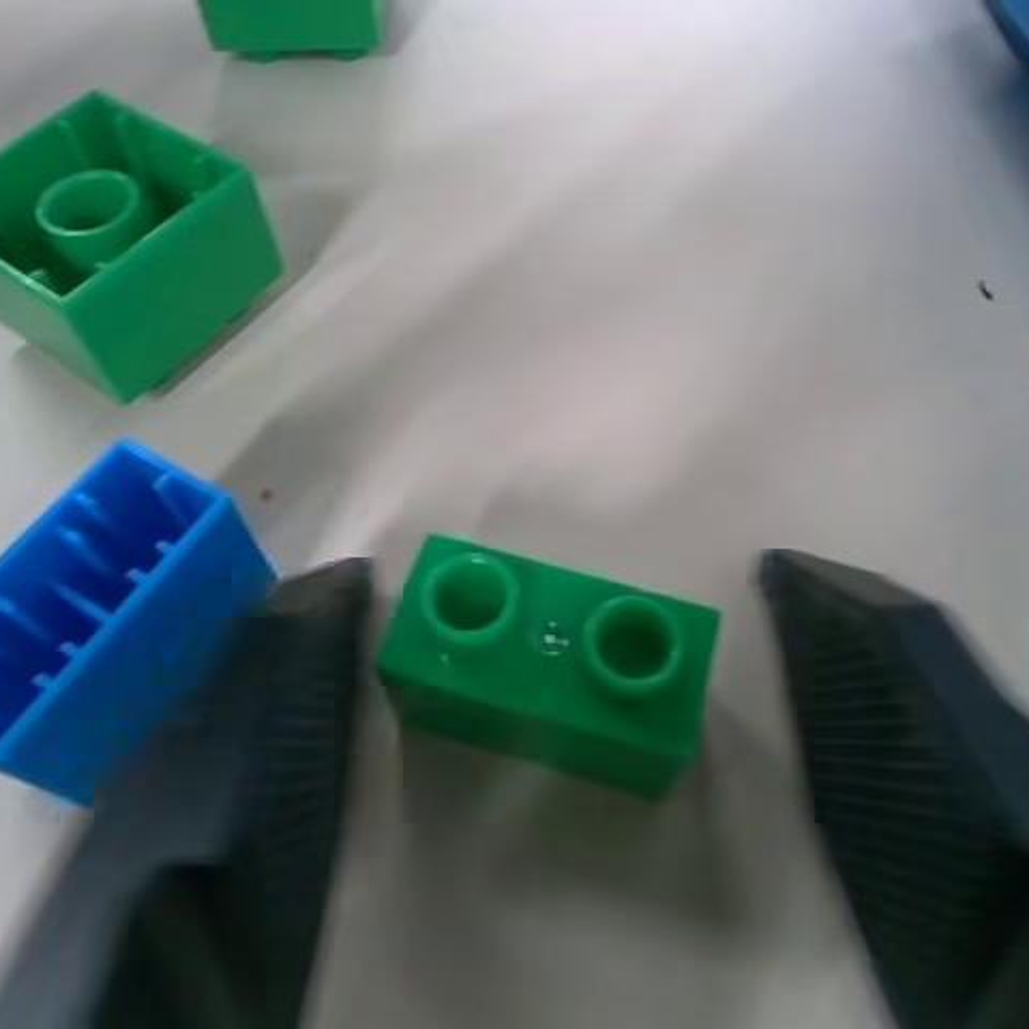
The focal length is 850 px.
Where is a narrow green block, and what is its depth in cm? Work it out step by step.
Location: (549, 663)
Endpoints: (388, 624), (704, 709)
Apparent size = √((704 - 388)² + (709 - 624)²) = 327 px
Actual size ≈ 3.3 cm
Depth = focal length × actual size / apparent size = 850 × 3.3 / 327 = 8.6 cm
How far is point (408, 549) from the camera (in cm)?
11.1
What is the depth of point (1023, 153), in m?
0.147
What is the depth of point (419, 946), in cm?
8.8
